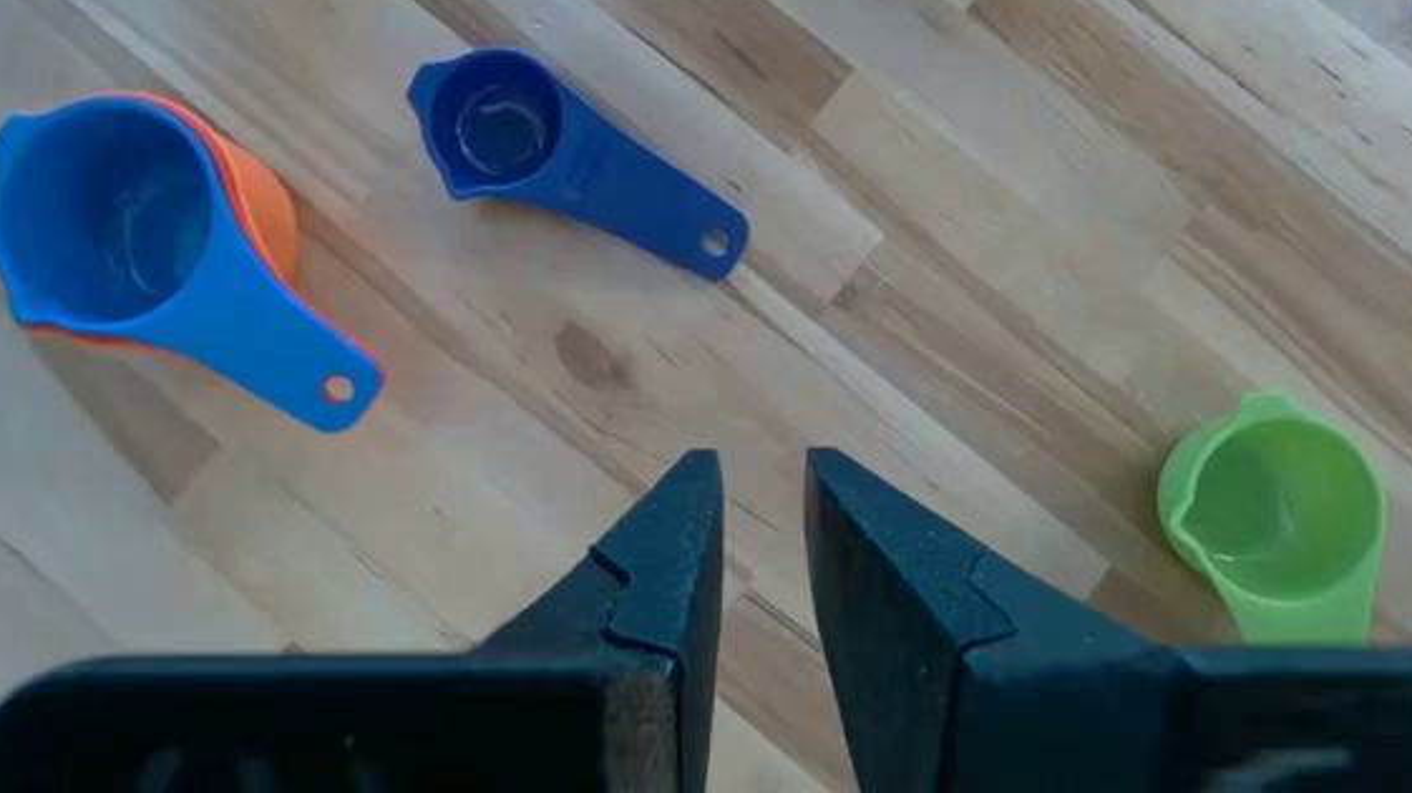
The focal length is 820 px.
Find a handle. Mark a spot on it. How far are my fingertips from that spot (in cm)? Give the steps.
Where the fingertips would meet: at (771, 480), depth ≈ 10.9 cm
Handle: at (237, 323), depth ≈ 26.1 cm
Ahead = object depth - fingertip depth = 26.1 - 10.9 = 15.2 cm
Right of the fingertips ≈ -15.7 cm
Down from the fingertips ≈ -2.4 cm
Distance = sqrt(ahead^2 + right^2 + down^2) = sqrt(15.2^2 + (-15.7)^2 + (-2.4)^2) = 22.0 cm
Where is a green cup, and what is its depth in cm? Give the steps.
Location: (1272, 502)
Opposite edges: (1210, 427), (1368, 626)
Apparent size = sqrt((1368 - 1210)^2 + (626 - 427)^2) = 254 px
True size ≈ 8.5 cm
Depth = focal length * true size / apparent size = 820 * 8.5 / 254 = 27.4 cm
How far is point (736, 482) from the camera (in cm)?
31.0
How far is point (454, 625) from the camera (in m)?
0.309
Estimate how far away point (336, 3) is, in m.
0.326
